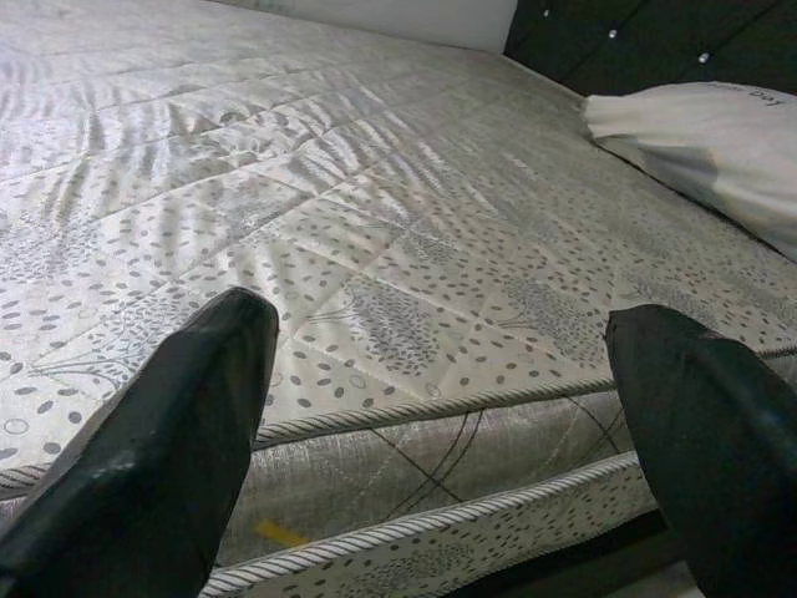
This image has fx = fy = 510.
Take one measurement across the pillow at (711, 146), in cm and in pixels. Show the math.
Actual size ≈ 21.0 cm
Edges: (684, 192), (747, 86)
Size in pixels = sqrt((747 - 684)^2 + (192 - 86)^2) = 123 px
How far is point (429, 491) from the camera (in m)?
0.31
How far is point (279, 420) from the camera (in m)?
0.28
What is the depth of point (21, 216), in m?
0.38
